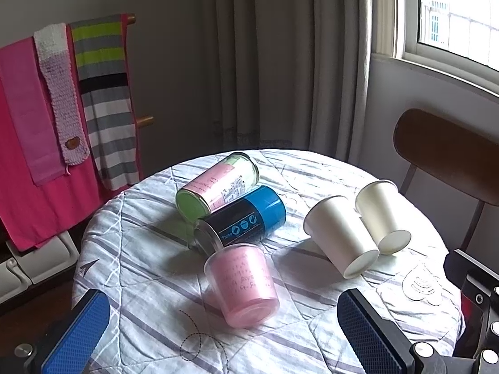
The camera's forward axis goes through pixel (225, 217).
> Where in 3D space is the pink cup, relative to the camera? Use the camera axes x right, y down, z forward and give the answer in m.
(0.016, 0.060, 0.257)
